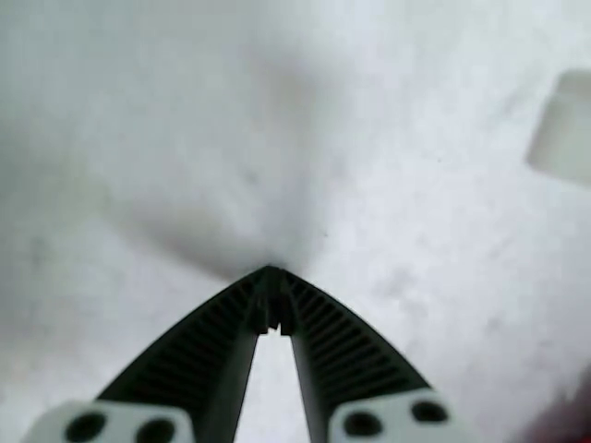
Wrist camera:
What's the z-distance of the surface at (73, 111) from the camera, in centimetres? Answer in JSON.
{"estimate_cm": 11.8}
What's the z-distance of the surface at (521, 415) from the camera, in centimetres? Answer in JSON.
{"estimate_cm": 18.3}
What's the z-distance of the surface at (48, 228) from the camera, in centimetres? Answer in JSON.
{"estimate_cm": 13.7}
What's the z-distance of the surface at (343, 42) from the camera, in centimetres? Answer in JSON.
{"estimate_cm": 10.9}
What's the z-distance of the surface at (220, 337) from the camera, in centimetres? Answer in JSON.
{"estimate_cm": 10.0}
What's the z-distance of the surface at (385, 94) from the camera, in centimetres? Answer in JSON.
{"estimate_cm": 11.7}
